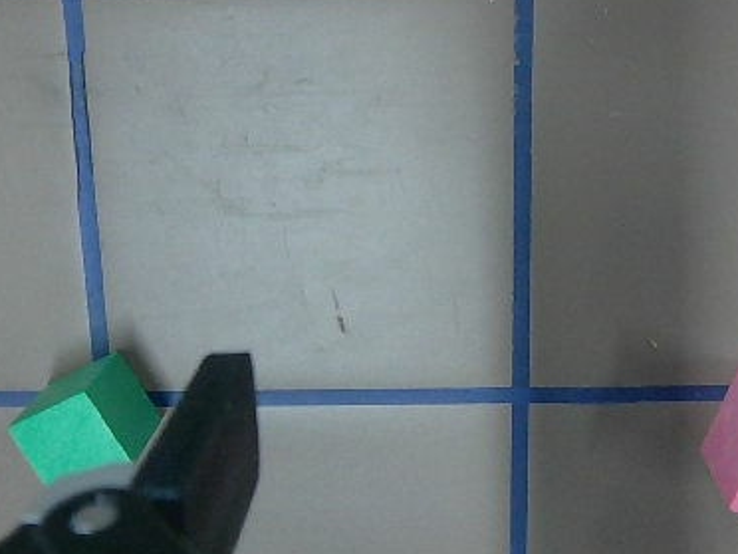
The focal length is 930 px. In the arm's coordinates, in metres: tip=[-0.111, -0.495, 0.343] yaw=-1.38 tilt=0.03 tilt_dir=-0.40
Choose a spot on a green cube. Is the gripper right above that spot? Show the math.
Green cube: pixel (96, 419)
Spot straight below the gripper: (491, 100)
Gap right in the picture ≈ -0.208 m
Gap up in the picture ≈ -0.157 m
Picture right, in the arm's axes = (cos(yaw), sin(yaw)) = (cos(-1.38), sin(-1.38)) = (0.190, -0.982)
Picture up, in the arm's axes = (-sin(yaw), cos(yaw)) = (0.982, 0.190)
Move = gap right × picture right + gap up × picture up = -0.208 × (0.190, -0.982) + (-0.157) × (0.982, 0.190) = (-0.194, 0.174) m
New position = tip + move = (-0.111, -0.495) + (-0.194, 0.174) = (-0.305, -0.321) m
Distance to move = √((-0.194)² + 0.174²) = 0.261 m
Lined up (within 0.02 m)? 0.261 ≥ 0.02, so no
